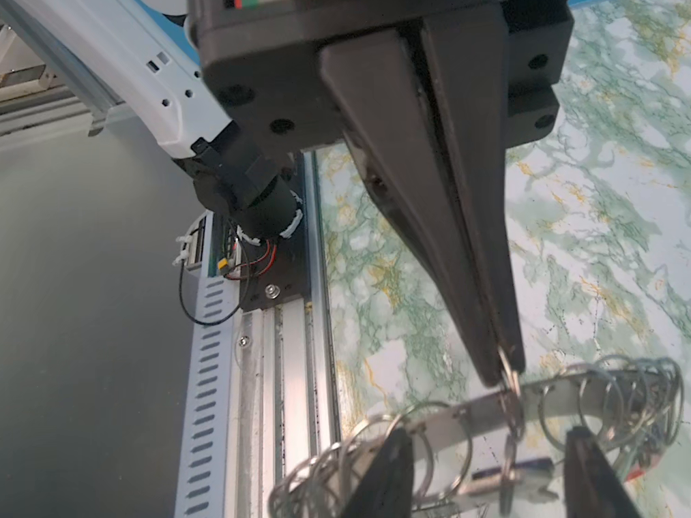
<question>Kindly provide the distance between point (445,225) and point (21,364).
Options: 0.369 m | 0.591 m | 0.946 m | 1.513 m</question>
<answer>0.591 m</answer>
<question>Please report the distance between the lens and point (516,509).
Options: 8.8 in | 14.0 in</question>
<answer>14.0 in</answer>
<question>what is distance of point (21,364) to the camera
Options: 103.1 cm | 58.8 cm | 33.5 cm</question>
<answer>58.8 cm</answer>
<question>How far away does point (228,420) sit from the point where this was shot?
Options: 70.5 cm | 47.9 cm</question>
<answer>47.9 cm</answer>
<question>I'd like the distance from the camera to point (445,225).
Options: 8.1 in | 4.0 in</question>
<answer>4.0 in</answer>
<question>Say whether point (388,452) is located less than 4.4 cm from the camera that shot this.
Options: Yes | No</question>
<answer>No</answer>
